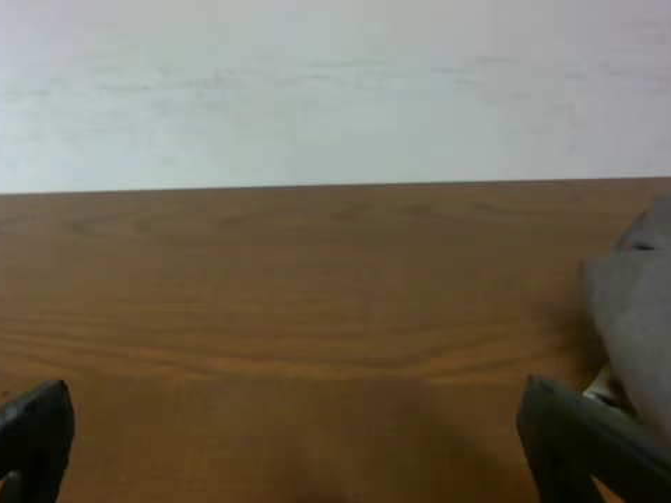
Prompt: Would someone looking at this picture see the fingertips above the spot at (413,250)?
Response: No.

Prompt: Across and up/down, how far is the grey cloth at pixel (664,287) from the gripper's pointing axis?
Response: Go 0.189m right and 0.041m down.

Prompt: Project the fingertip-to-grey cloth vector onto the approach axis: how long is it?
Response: Roughly 0.130m ahead of the tips.

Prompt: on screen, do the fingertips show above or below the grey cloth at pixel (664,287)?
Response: In the picture, the fingertips are below the grey cloth at pixel (664,287).

